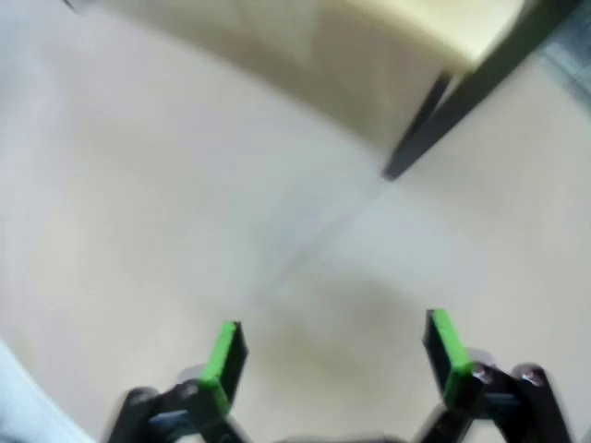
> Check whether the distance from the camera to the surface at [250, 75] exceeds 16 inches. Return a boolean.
false
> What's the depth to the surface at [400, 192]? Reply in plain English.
The scene depth at the surface at [400, 192] is 9.3 inches.
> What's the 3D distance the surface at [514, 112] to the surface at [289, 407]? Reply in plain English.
The estimated distance from the surface at [289, 407] to the surface at [514, 112] is 12.1 inches.
